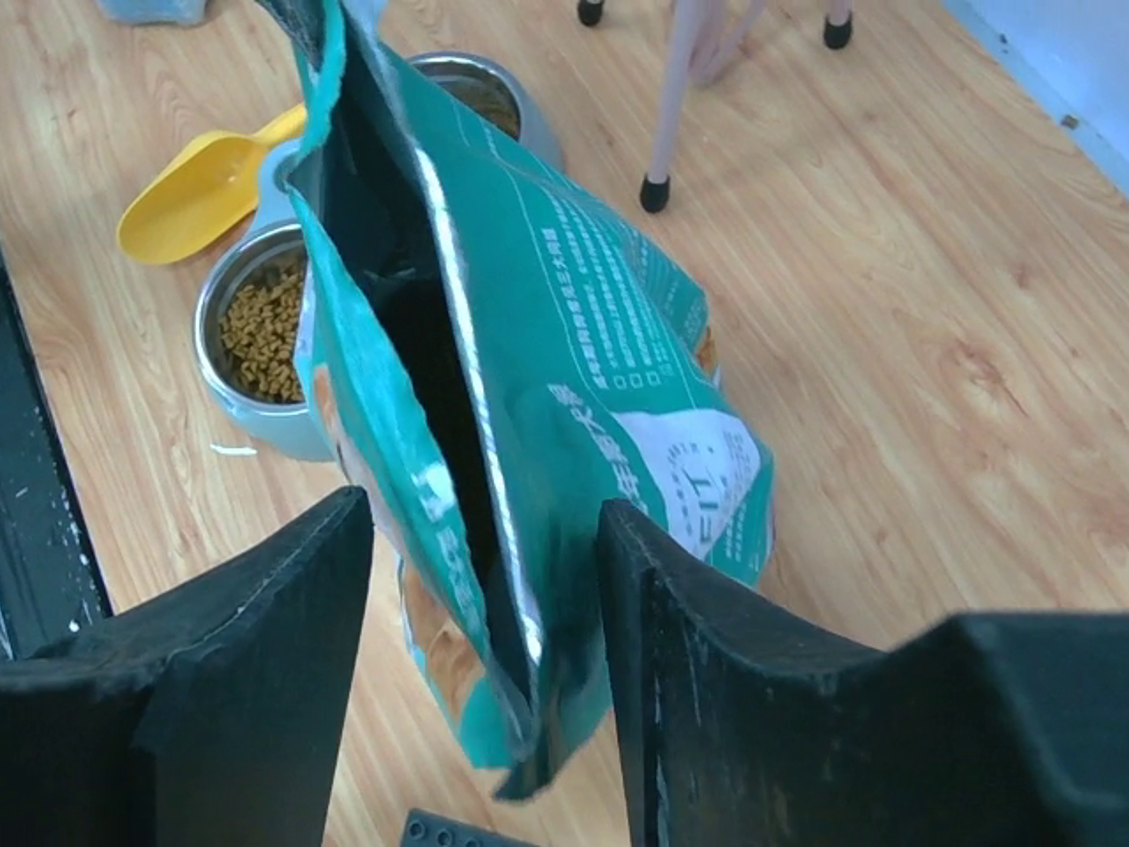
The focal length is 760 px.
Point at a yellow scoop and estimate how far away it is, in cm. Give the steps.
Location: (198, 198)
Endpoints: (138, 260), (286, 111)
Size in pixels = √((286 − 138)² + (260 − 111)²) = 210 px
Physical size ≈ 15.1 cm
Depth = focal length × physical size / size in pixels = 760 × 15.1 / 210 = 54.6 cm
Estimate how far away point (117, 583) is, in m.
0.49
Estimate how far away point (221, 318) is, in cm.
49.3
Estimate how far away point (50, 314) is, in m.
0.56
